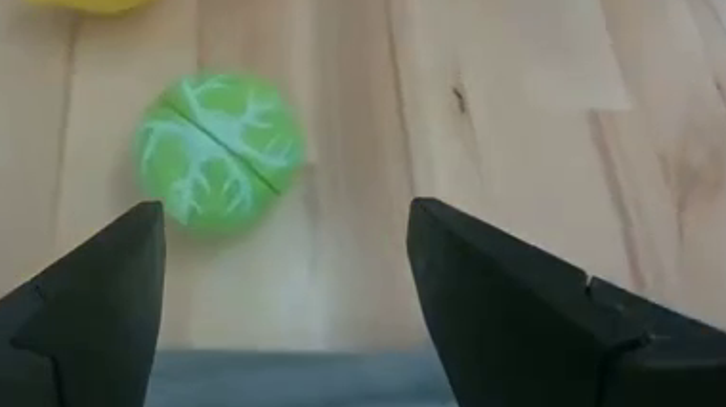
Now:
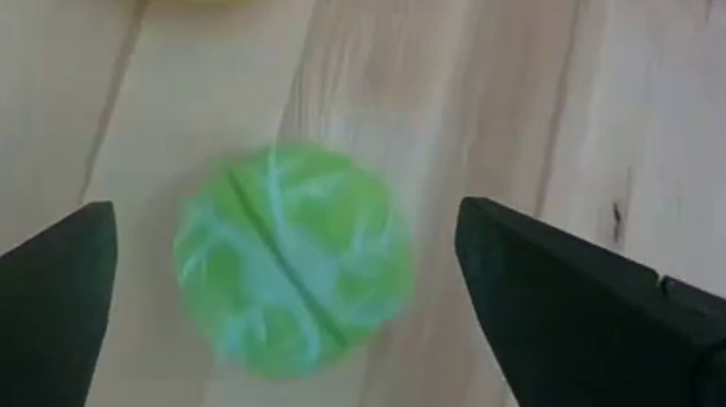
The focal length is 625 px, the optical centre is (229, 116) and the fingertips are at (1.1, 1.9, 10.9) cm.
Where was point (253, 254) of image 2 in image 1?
[185, 131]
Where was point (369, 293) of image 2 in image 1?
[275, 138]
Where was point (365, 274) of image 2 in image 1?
[264, 125]
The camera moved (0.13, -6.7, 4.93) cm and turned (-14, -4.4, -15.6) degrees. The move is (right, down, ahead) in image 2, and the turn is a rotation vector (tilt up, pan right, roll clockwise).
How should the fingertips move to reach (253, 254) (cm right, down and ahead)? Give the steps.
In image 1: (185, 131)
Lens distortion: small
With the camera's turn undone = (185, 131) rotated by (14, 4.4, 15.6) degrees = (251, -28)
Parallax in y = -28 − 254 = -282 px
Pixels from centre = -28 − 116 = -144 px
Depth = (focal length × move down − pixels from centre × move ahead) ÷ parallax = (625 × (-6.7) − (-144) × 4.93) ÷ (-282) = (-4187.5 − (-709.92)) ÷ (-282) = -3477.58 ÷ (-282) = 12.3 cm
Right of the camera = (x − centre x) × depth ÷ focal length = (253 − 229) × 12.3 ÷ 625 = 0.5 cm
Down from the camera = (y − centre y) × depth ÷ focal length = (254 − 116) × 12.3 ÷ 625 = 2.7 cm
Offset = (right, down, depth) − fingertips = (0.5, 2.7, 12.3) − (1.1, 1.9, 10.9) = (-0.6, 0.8, 1.4) cm
Between the fingers? maybe
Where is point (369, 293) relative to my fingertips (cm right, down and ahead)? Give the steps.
In image 1: (275, 138)
Lens distortion: small
With the camera's turn undone = (275, 138) rotated by (14, 4.4, 15.6) degrees = (338, 3)
Parallax in y = 3 − 293 = -290 px
Pixels from centre = 3 − 116 = -113 px
Depth = (focal length × move down − pixels from centre × move ahead) ÷ parallax = (625 × (-6.7) − (-113) × 4.93) ÷ (-290) = (-4187.5 − (-557.09)) ÷ (-290) = -3630.41 ÷ (-290) = 12.5 cm
Right of the camera = (x − centre x) × depth ÷ focal length = (369 − 229) × 12.5 ÷ 625 = 2.8 cm
Down from the camera = (y − centre y) × depth ÷ focal length = (293 − 116) × 12.5 ÷ 625 = 3.5 cm
Offset = (right, down, depth) − fingertips = (2.8, 3.5, 12.5) − (1.1, 1.9, 10.9) = (1.7, 1.6, 1.6) cm
Between the fingers? no
